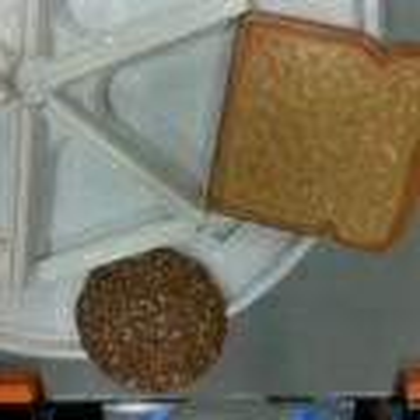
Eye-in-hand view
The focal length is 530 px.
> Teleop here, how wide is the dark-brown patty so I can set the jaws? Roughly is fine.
7 centimetres
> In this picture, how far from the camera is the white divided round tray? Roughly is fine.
22 centimetres
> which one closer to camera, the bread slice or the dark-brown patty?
the bread slice
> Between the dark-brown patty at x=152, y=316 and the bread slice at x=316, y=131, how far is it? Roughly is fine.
12 centimetres
